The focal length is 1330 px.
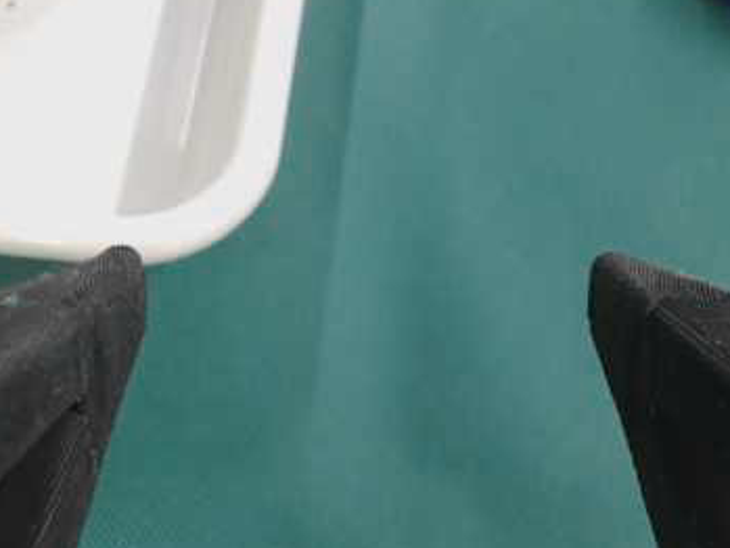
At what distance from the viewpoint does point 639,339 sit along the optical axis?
0.14 meters

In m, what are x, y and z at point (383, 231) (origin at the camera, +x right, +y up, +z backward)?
(0.005, 0.011, -0.329)

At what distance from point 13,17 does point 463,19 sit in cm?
12.1

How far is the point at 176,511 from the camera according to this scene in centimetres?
29.2

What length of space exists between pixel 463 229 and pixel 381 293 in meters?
0.03

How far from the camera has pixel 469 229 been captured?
331 mm

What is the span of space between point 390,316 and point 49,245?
8.5 centimetres

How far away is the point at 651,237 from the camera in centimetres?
33.3

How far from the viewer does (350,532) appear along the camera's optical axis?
0.29 metres

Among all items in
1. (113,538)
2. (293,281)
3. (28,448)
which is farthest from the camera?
(293,281)

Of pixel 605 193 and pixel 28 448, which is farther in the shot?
pixel 605 193

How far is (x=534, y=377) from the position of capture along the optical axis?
12.31 inches

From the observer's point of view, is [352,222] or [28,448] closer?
[28,448]

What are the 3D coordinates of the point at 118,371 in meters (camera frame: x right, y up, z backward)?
(-0.029, -0.011, -0.155)

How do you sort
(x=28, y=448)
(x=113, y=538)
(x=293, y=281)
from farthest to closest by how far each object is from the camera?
(x=293, y=281), (x=113, y=538), (x=28, y=448)

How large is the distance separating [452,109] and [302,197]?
1.89 inches

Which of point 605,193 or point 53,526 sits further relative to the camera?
point 605,193

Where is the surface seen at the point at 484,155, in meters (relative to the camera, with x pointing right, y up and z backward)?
(0.031, 0.030, -0.341)

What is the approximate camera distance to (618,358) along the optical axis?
0.15 metres

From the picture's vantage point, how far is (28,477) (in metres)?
0.14

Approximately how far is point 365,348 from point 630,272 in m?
0.17

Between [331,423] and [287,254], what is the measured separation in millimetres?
45

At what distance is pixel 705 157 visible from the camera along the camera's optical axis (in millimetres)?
346
